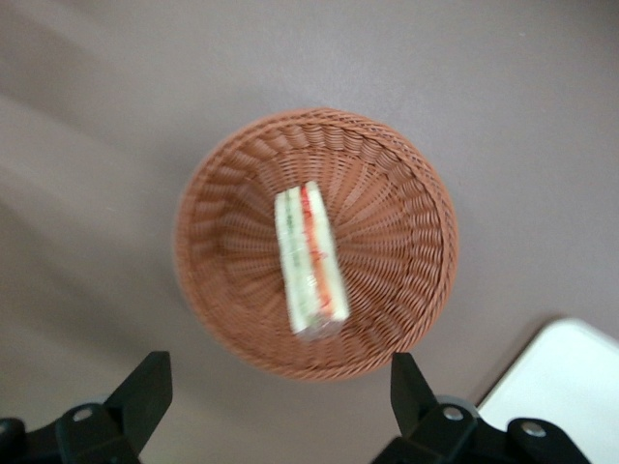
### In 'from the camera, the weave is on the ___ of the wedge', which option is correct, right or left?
Right.

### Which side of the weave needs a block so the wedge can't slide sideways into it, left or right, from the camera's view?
Left.

